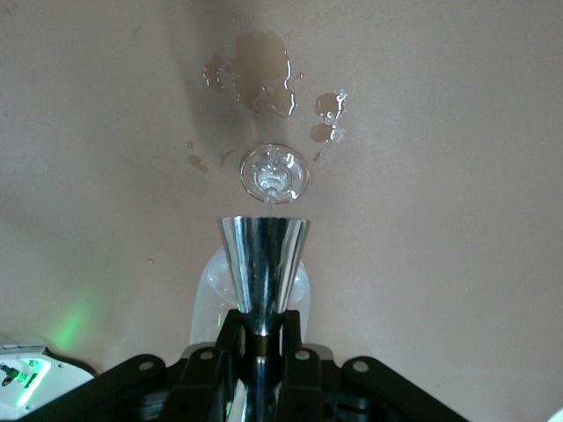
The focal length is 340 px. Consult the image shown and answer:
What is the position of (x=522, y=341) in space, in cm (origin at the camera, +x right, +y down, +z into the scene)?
(35.6, 19.0, 50.5)

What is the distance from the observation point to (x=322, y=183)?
34.2 cm

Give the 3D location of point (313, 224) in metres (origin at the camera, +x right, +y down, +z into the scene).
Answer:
(0.033, 0.011, 0.380)

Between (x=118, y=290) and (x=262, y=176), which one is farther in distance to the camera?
(x=118, y=290)

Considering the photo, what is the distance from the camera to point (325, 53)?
26.0 centimetres

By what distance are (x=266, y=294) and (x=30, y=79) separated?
30.4 cm

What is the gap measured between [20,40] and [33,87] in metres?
0.04

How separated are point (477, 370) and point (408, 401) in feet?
1.98

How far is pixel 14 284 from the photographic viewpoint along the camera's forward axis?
513 millimetres

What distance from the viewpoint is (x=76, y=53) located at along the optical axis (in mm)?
275

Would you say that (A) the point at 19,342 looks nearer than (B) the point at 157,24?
No

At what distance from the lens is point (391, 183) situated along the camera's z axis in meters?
0.34

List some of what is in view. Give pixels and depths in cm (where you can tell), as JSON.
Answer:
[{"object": "glass", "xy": [274, 170]}, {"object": "cone", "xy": [263, 256], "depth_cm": 13.4}]

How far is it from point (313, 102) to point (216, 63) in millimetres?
84

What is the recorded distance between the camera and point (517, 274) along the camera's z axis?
16.09 inches

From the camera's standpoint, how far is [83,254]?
45.2cm

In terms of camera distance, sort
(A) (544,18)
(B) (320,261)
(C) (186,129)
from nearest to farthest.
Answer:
(A) (544,18)
(C) (186,129)
(B) (320,261)

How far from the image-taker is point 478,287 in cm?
43.0
